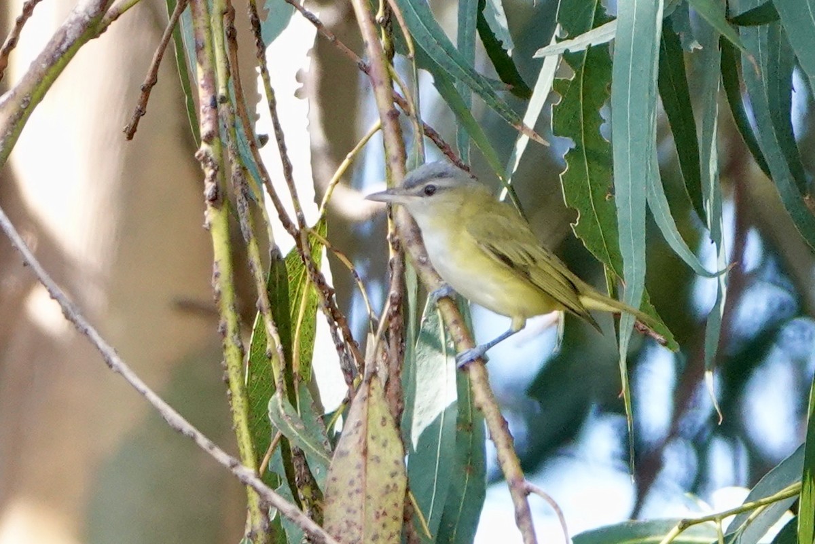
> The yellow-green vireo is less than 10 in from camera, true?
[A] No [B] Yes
A
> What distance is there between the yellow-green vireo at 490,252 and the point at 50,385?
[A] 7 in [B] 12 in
A
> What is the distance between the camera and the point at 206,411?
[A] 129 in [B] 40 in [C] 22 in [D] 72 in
C
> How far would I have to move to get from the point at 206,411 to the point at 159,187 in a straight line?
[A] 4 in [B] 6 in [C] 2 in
A
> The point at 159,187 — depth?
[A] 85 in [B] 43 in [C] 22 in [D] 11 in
C
